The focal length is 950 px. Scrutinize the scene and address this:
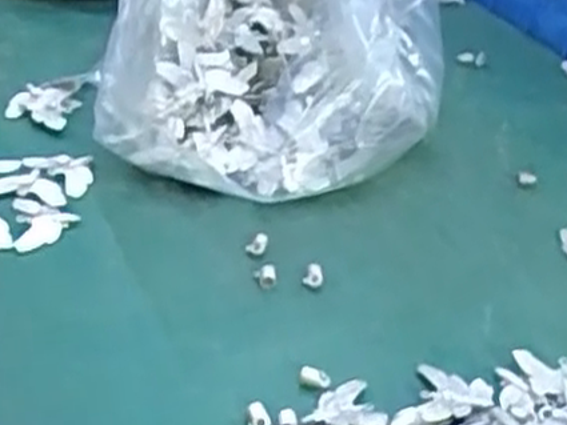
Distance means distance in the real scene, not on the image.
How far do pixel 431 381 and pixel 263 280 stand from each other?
9.3cm

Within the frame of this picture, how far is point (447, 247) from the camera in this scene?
500 millimetres

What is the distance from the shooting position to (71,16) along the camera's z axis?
2.273 ft

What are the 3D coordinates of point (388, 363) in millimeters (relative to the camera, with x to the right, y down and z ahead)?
(46, 65, 414)

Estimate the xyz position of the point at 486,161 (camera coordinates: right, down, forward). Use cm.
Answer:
(12.4, -3.1, 58.3)

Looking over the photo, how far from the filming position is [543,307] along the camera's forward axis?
0.46 m

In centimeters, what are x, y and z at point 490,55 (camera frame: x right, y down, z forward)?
(15.6, -11.9, 71.7)

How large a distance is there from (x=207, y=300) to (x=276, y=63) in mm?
165

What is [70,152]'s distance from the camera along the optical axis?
520mm

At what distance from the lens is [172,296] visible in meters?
0.43

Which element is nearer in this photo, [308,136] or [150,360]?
[150,360]

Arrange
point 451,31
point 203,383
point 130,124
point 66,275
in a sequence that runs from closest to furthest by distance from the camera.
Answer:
point 203,383, point 66,275, point 130,124, point 451,31

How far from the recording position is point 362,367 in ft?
1.34

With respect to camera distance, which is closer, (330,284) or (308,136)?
(330,284)

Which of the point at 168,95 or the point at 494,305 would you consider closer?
the point at 494,305

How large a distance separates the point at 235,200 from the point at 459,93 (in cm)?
23.7

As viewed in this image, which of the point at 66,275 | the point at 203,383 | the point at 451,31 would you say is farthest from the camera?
the point at 451,31

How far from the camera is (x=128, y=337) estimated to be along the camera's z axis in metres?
0.41

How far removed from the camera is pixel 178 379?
38.9 cm

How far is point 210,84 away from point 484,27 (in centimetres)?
32.0

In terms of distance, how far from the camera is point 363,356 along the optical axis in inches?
16.35

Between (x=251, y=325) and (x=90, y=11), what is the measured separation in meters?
0.36

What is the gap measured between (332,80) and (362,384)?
0.686 feet
